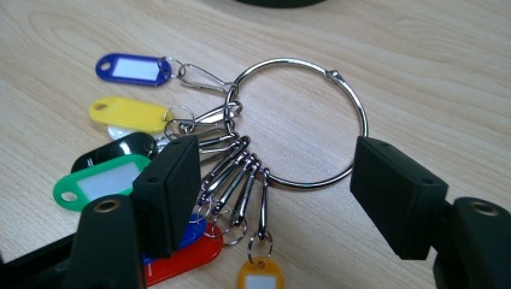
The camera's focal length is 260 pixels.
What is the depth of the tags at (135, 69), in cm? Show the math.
Real span ≈ 4.7 cm
Edges: (95, 65), (170, 73)
Span in the image = √((170 − 95)² + (73 − 65)²) = 75 px
Depth = focal length × real span ÷ span in the image = 260 × 4.7 ÷ 75 = 16.3 cm
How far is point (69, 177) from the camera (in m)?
0.121
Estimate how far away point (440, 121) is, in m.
0.168
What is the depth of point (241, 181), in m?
0.142
